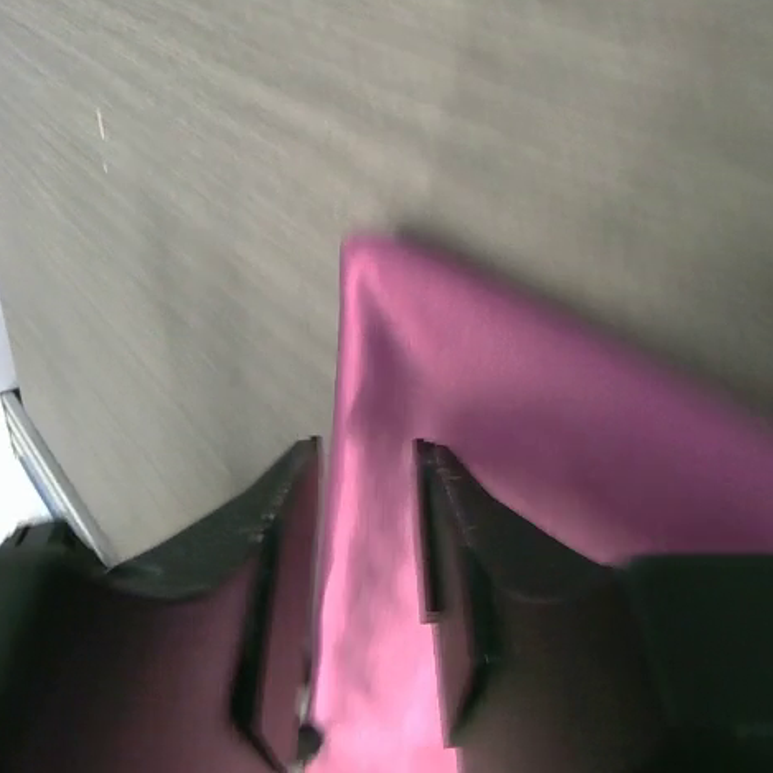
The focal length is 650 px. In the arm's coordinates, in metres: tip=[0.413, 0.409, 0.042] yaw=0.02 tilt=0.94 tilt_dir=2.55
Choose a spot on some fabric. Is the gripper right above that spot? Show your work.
Fabric: at (592, 439)
Spot straight below the gripper: (412, 435)
Gap right in the image ≈ 0.045 m
Gap up in the image ≈ 0.016 m
Image right, in the arm's axes = (cos(yaw), sin(yaw)) = (cos(0.02), sin(0.02)) = (1.000, 0.020)
Image up, in the arm's axes = (-sin(yaw), cos(yaw)) = (-0.020, 1.000)
Move = gap right * image right + gap up * image up = 0.045 * (1.000, 0.020) + 0.016 * (-0.020, 1.000) = (0.045, 0.017) m
Goal = tip + move = (0.413, 0.409) + (0.045, 0.017) = (0.458, 0.426) m
Distance to move = sqrt(0.045^2 + 0.017^2) = 0.048 m
Lined up (within 0.02 m)? 0.048 >= 0.02, so no
